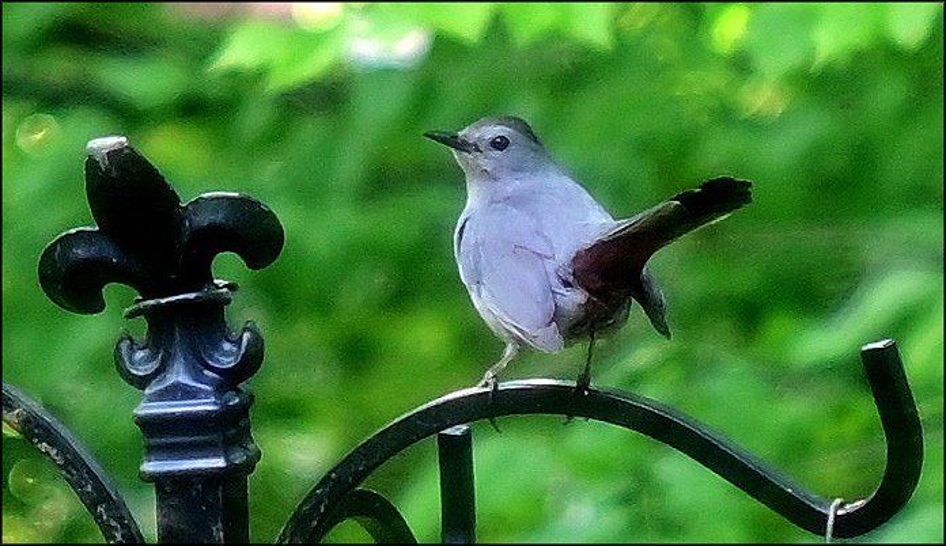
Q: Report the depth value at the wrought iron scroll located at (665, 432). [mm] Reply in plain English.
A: The wrought iron scroll located at (665, 432) sits about 814 millimetres away.
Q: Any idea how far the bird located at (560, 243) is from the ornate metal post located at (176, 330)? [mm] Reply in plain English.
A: That's roughly 155 millimetres.
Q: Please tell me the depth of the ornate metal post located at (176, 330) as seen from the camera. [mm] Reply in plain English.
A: 811 millimetres.
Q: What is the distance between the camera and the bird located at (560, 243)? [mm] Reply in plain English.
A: Maybe 862 millimetres.
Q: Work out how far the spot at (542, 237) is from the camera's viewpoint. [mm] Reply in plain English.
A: Its depth is about 874 millimetres.
